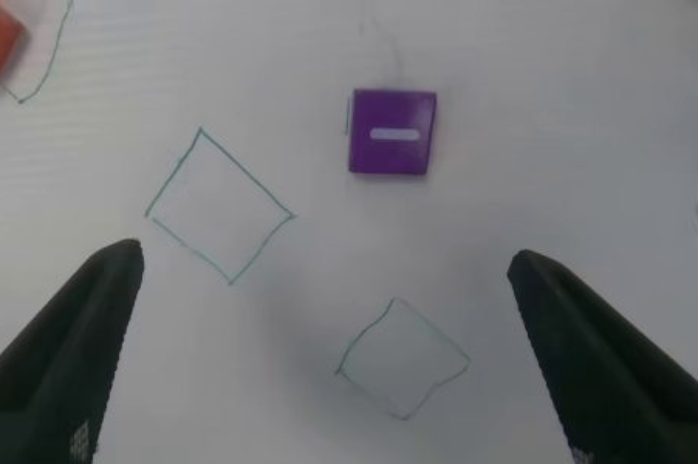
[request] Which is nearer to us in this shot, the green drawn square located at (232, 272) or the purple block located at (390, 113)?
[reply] That would be the purple block.
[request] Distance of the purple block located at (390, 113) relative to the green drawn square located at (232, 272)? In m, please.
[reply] About 0.096 m.
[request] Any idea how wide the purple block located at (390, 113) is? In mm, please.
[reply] It's about 29 mm across.
